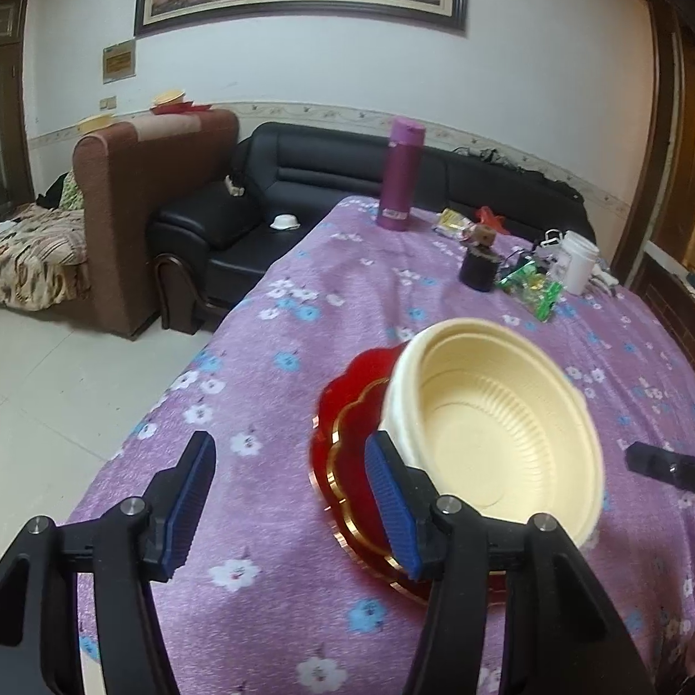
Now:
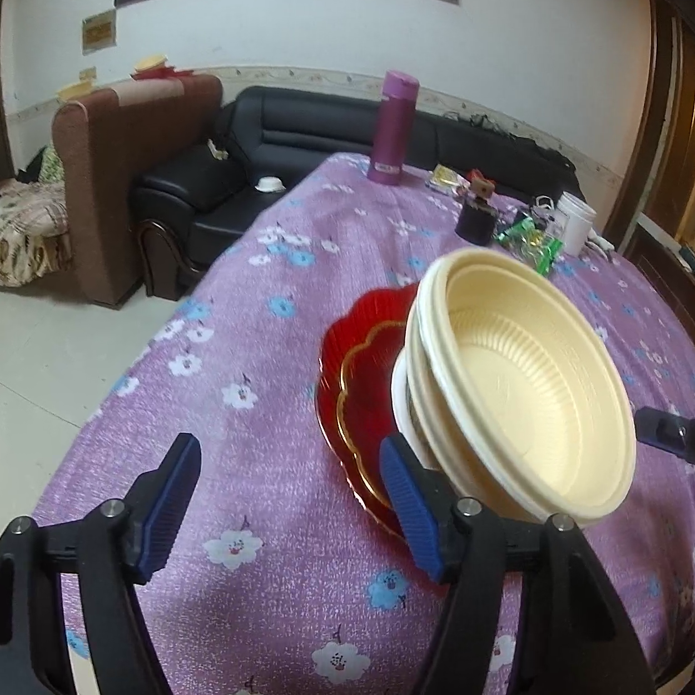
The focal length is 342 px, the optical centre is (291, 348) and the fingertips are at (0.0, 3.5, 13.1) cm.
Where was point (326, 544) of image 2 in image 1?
[315, 574]
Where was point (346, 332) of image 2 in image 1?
[342, 389]
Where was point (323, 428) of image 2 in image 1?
[316, 476]
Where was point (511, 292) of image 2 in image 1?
[494, 355]
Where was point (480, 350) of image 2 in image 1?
[463, 408]
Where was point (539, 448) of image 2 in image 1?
[512, 496]
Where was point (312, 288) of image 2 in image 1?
[316, 343]
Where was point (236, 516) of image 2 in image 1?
[238, 548]
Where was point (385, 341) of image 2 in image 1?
[378, 397]
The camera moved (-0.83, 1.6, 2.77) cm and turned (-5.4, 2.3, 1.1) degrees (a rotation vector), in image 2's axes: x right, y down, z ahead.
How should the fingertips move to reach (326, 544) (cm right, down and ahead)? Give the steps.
Same point in image 1: (315, 574)
Lens distortion: large, but it has little effect on this depth
Corrected for the turn = (315, 574) rotated by (5.4, -2.3, -1.1) degrees = (304, 530)
Shift in x = 304 - 326 = -22 px
Pixels from centre = 304 - 291 = 13 px
Depth = (focal length * move right - pixels from centre * move ahead) / shift = (342 * (-0.83) - 13 * 2.77) / (-22) = (-283.86 - 36.01) / (-22) = -319.87 / (-22) = 14.5 cm
Right of the camera ≈ 1.7 cm
Down from the camera ≈ 9.4 cm
From the fingertips = (right, down, depth) - fingertips = (1.7, 9.4, 14.5) - (0.0, 3.5, 13.1) = (1.7, 5.9, 1.4) cm
If I closed now, would that point be between the fingertips? no
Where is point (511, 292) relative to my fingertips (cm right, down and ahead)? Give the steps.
Same point in image 1: (494, 355)
Lens distortion: too large to triangulate
Estimated depth ≈ 16.9 cm
Right of the camera ≈ 13.0 cm
Down from the camera ≈ -3.3 cm
From the fingertips = (right, down, depth) - fingertips = (13.0, -3.3, 16.9) - (0.0, 3.5, 13.1) = (13.0, -6.8, 3.8) cm
If I closed now, would that point be between the fingertips? no
